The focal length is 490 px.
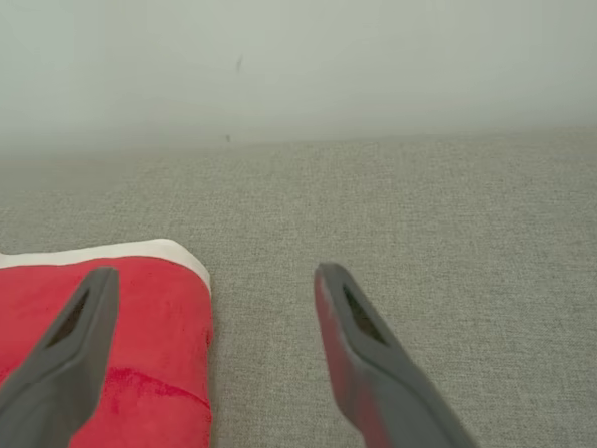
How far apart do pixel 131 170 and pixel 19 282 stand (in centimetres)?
17.5

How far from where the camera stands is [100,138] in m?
0.592

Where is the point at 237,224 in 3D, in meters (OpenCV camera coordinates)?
(-0.042, -0.001, 0.329)

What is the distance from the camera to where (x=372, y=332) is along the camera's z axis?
90 millimetres

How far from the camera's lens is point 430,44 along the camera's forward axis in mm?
498

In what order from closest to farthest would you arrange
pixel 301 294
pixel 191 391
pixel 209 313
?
pixel 191 391
pixel 209 313
pixel 301 294

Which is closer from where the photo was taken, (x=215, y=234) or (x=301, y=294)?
(x=301, y=294)

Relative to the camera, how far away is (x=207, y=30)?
497 mm

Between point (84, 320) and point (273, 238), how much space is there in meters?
0.231

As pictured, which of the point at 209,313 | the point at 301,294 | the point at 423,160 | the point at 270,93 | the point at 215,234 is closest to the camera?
the point at 209,313

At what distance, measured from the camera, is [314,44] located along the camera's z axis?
503 millimetres

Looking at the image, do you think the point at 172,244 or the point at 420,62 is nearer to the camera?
the point at 172,244

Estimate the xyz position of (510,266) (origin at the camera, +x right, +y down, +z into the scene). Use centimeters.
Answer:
(11.6, 2.4, 28.5)

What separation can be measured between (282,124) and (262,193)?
0.765ft

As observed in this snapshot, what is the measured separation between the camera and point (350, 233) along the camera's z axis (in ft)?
1.025

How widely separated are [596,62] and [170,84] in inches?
16.47

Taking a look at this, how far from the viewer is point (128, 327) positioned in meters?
0.219

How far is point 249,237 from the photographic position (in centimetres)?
31.8

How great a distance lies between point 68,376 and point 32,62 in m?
0.563

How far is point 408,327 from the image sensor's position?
260mm

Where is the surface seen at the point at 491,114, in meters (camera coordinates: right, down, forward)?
(0.196, -0.112, 0.543)

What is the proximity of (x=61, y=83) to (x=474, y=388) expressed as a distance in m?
0.528

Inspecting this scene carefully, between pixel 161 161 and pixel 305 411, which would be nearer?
pixel 305 411
